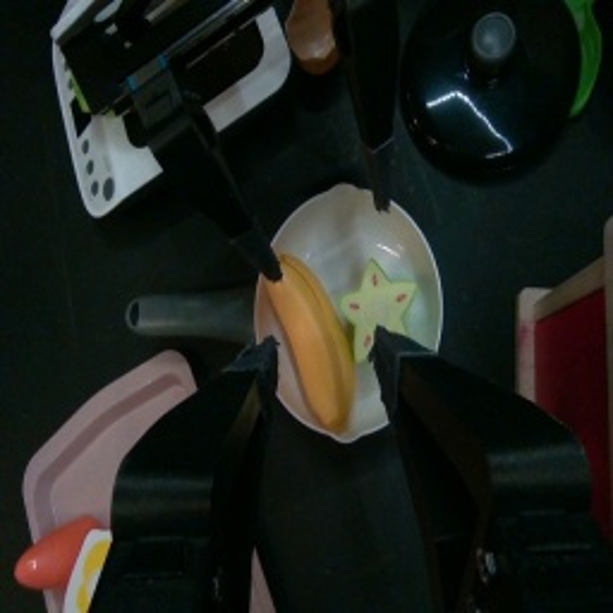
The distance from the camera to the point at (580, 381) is 202 mm.
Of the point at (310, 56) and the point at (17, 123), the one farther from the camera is the point at (17, 123).
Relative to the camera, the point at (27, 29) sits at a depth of 421 mm.
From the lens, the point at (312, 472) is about 282 mm away.
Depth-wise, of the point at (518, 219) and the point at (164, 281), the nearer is the point at (518, 219).
